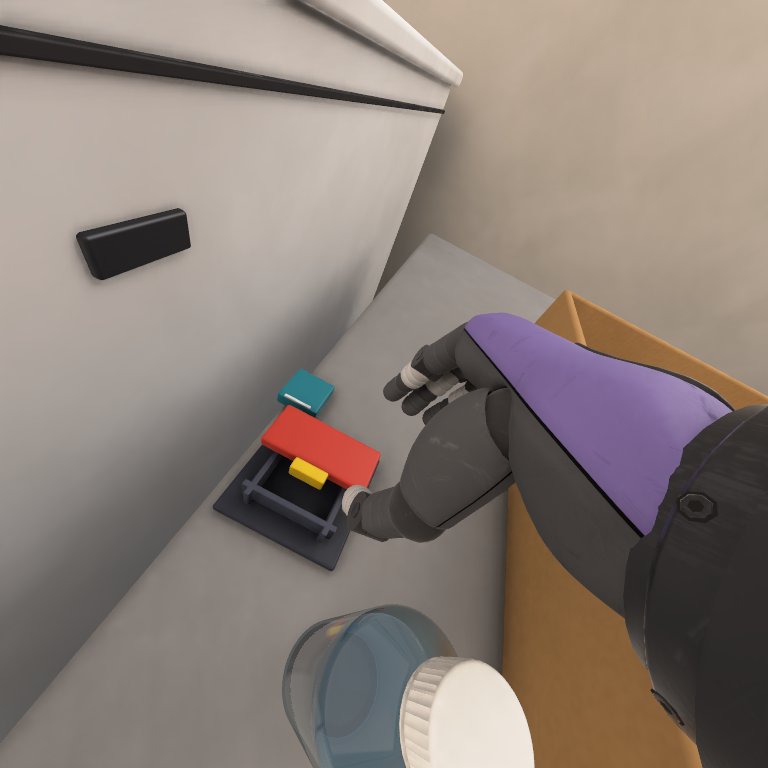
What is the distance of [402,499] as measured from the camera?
0.10 meters

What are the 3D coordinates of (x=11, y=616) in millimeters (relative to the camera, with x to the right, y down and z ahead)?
(-448, 279, 351)

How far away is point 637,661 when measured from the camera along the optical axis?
18.3 cm

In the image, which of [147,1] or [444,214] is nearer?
[147,1]

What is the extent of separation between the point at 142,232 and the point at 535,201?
1.45m

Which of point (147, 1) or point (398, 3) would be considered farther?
point (398, 3)

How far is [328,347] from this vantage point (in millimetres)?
1180

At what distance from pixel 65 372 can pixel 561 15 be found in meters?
1.58

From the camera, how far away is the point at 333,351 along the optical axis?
0.47m

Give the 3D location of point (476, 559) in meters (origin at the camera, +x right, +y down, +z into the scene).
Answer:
(0.106, 0.201, 0.333)

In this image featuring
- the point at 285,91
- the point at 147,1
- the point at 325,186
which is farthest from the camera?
the point at 325,186

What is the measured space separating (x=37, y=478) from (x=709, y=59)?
71.70 inches

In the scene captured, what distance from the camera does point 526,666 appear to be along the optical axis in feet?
0.82

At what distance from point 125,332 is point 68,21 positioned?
8.85 inches

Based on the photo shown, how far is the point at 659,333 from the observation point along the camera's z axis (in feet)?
4.58

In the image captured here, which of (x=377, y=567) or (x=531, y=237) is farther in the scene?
(x=531, y=237)

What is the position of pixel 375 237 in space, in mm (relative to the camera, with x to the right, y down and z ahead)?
(-30, -513, 1022)

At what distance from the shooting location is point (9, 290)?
20.6cm

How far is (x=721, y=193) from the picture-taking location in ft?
3.45

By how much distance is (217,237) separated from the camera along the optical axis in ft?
1.17

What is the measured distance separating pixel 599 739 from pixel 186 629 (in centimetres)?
29.0

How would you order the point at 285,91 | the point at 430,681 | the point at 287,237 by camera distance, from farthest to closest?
the point at 287,237
the point at 285,91
the point at 430,681

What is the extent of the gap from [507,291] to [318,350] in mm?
655
